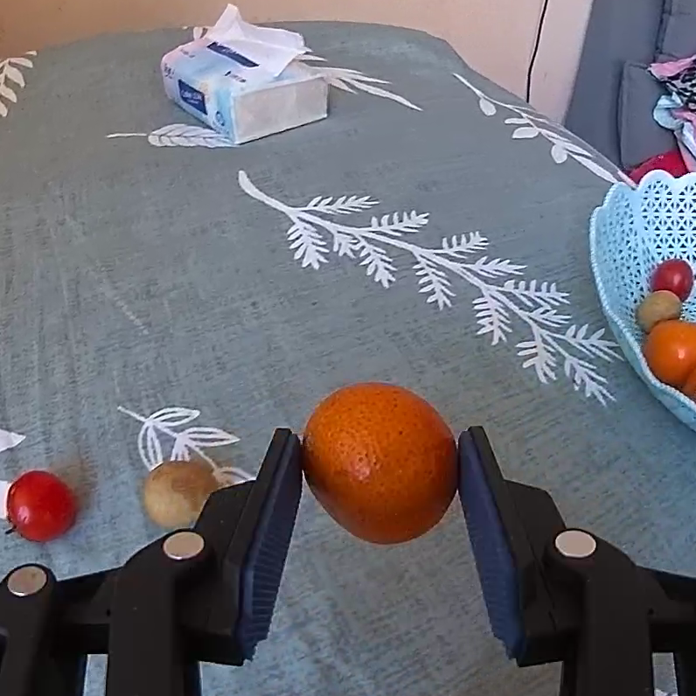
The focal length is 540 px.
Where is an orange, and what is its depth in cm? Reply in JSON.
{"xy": [377, 452], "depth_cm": 10.9}
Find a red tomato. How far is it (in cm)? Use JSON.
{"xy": [42, 507], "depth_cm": 16.0}
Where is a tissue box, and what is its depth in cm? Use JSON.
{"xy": [207, 77], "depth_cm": 37.9}
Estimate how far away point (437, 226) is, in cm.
34.7
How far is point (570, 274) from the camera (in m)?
0.330
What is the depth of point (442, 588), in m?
0.178
